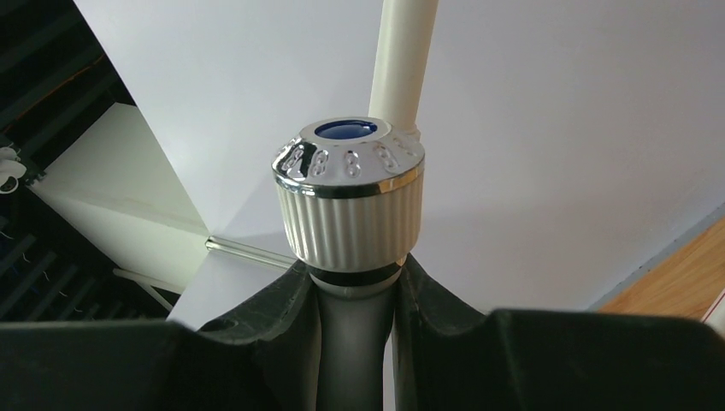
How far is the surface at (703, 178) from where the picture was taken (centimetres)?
45.0cm
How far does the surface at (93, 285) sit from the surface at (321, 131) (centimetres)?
245.2cm
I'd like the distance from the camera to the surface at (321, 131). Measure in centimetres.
10.5cm
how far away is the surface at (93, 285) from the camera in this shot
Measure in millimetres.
2015mm
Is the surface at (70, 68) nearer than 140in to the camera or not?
Yes
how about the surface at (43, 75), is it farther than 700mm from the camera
Yes
